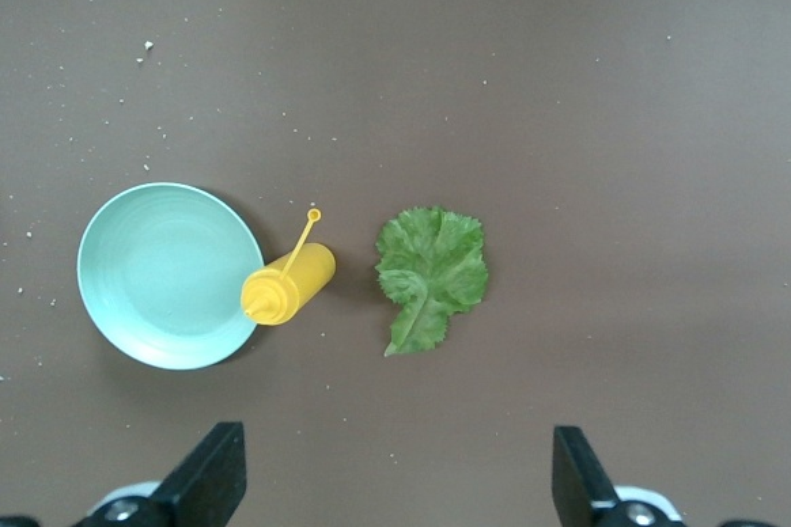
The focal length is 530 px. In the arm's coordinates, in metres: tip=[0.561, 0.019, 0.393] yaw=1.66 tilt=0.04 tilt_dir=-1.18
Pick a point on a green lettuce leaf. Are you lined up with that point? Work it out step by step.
Green lettuce leaf: at (432, 272)
Spot straight below the gripper: (437, 257)
Gap right in the picture: about -0.005 m
Gap up in the picture: about -0.016 m
Picture right, in the arm's axes = (cos(yaw), sin(yaw)) = (cos(1.66), sin(1.66)) = (-0.089, 0.996)
Picture up, in the arm's axes = (-sin(yaw), cos(yaw)) = (-0.996, -0.089)
Move = gap right * picture right + gap up * picture up = -0.005 * (-0.089, 0.996) + (-0.016) * (-0.996, -0.089) = (0.016, -0.004) m
Target = tip + move = (0.561, 0.019) + (0.016, -0.004) = (0.577, 0.015) m
Length of the move = sqrt(0.016^2 + (-0.004)^2) = 0.016 m
Lined up (within 0.02 m)? 0.016 < 0.02, so yes
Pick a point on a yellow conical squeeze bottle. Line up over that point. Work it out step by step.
Yellow conical squeeze bottle: at (282, 285)
Spot straight below the gripper: (437, 257)
Gap right in the picture: about -0.119 m
Gap up in the picture: about -0.001 m
Picture right, in the arm's axes = (cos(yaw), sin(yaw)) = (cos(1.66), sin(1.66)) = (-0.089, 0.996)
Picture up, in the arm's axes = (-sin(yaw), cos(yaw)) = (-0.996, -0.089)
Move = gap right * picture right + gap up * picture up = -0.119 * (-0.089, 0.996) + (-0.001) * (-0.996, -0.089) = (0.012, -0.118) m
Target = tip + move = (0.561, 0.019) + (0.012, -0.118) = (0.573, -0.099) m
Length of the move = sqrt(0.012^2 + (-0.118)^2) = 0.119 m
Already lined up (within 0.02 m)? 0.119 >= 0.02, so no
